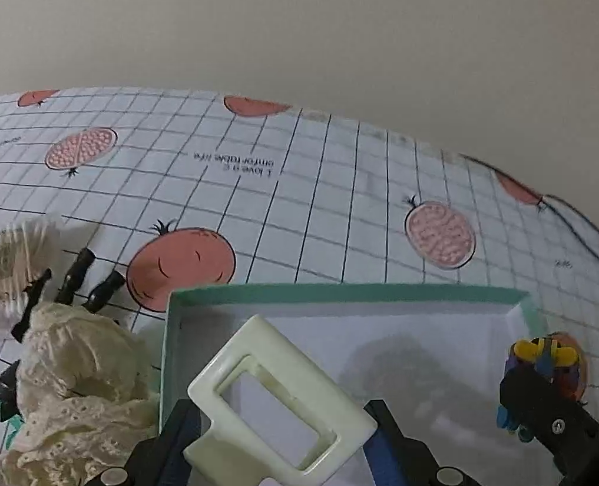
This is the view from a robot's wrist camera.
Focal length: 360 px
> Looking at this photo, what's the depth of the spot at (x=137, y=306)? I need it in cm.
The distance from the camera to the spot at (x=137, y=306) comes out to 19.9 cm.
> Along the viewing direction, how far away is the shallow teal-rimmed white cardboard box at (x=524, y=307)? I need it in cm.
Relative to the camera, the shallow teal-rimmed white cardboard box at (x=524, y=307) sits at a depth of 23.0 cm.
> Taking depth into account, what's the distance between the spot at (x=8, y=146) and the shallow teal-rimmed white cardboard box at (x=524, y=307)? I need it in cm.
From the spot at (x=8, y=146) to the shallow teal-rimmed white cardboard box at (x=524, y=307) it is 50.4 cm.
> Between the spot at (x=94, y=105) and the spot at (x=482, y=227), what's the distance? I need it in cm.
The direct distance between the spot at (x=94, y=105) and the spot at (x=482, y=227) works out to 40.3 cm.
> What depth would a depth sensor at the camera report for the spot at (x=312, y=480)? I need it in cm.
The distance from the camera to the spot at (x=312, y=480) comes out to 8.0 cm.
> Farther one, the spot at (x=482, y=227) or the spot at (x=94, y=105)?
As for the spot at (x=482, y=227) and the spot at (x=94, y=105), the farther away is the spot at (x=94, y=105).
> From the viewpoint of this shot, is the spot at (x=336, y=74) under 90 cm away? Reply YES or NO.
YES
